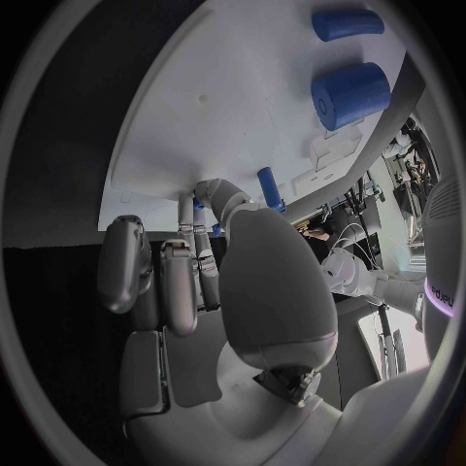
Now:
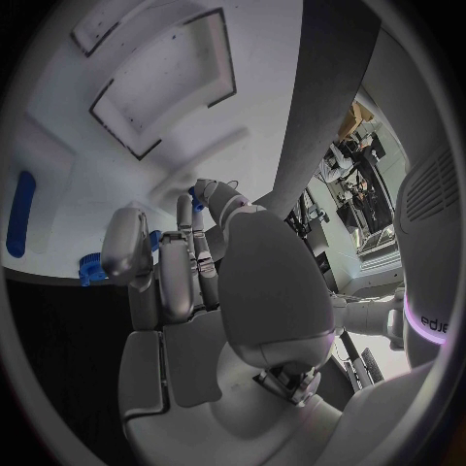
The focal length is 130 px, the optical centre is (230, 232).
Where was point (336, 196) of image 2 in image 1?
[393, 175]
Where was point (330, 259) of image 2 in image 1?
[381, 243]
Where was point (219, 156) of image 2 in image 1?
[332, 165]
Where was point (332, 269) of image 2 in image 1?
[382, 254]
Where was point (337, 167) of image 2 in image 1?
[395, 143]
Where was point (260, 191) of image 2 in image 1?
[338, 177]
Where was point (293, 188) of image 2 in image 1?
[357, 173]
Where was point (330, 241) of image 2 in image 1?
[383, 223]
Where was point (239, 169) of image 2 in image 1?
[335, 168]
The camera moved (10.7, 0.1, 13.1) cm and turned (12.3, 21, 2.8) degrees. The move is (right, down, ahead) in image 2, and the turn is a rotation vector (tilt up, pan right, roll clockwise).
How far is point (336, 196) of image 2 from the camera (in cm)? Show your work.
Match in image 1: (393, 175)
Lens distortion: too large to triangulate
Depth by eye ≈ 241.3 cm
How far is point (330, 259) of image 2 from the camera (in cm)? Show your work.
Match in image 1: (381, 243)
Lens distortion: too large to triangulate
Depth by eye ≈ 258.7 cm
